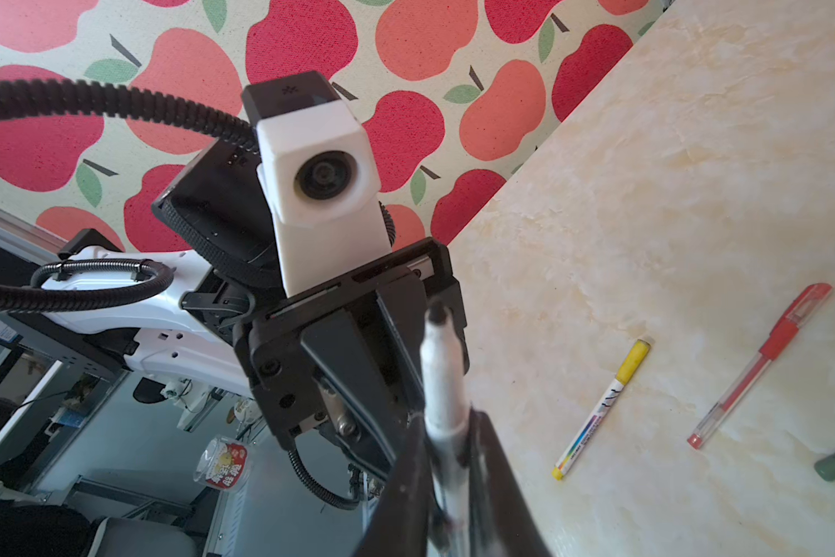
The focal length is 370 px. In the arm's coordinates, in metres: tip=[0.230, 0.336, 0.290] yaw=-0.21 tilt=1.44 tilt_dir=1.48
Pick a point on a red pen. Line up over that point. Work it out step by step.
Red pen: at (807, 301)
Spot straight below the gripper: below the image
Offset right in the image ≈ 0.128 m
Offset up in the image ≈ 0.150 m
Image right, in the arm's axes = (cos(yaw), sin(yaw)) = (cos(-0.21), sin(-0.21)) = (0.978, -0.208)
Image up, in the arm's axes = (-sin(yaw), cos(yaw)) = (0.208, 0.978)
Move = offset right × image right + offset up × image up = 0.128 × (0.978, -0.208) + 0.150 × (0.208, 0.978) = (0.156, 0.120) m
New position = tip + move = (0.230, 0.336) + (0.156, 0.120) = (0.386, 0.456) m
Length of the move = √(0.156² + 0.120²) = 0.197 m
Already lined up (within 0.02 m)? 0.197 ≥ 0.02, so no
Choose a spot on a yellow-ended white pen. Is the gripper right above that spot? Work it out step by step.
Yellow-ended white pen: at (640, 348)
Spot straight below the gripper: below the image
Offset right in the image ≈ 0.005 m
Offset up in the image ≈ 0.168 m
Image right, in the arm's axes = (cos(yaw), sin(yaw)) = (cos(-0.21), sin(-0.21)) = (0.978, -0.208)
Image up, in the arm's axes = (-sin(yaw), cos(yaw)) = (0.208, 0.978)
Move = offset right × image right + offset up × image up = 0.005 × (0.978, -0.208) + 0.168 × (0.208, 0.978) = (0.040, 0.163) m
New position = tip + move = (0.230, 0.336) + (0.040, 0.163) = (0.270, 0.499) m
Length of the move = √(0.040² + 0.163²) = 0.168 m
Lined up (within 0.02 m)? 0.168 ≥ 0.02, so no
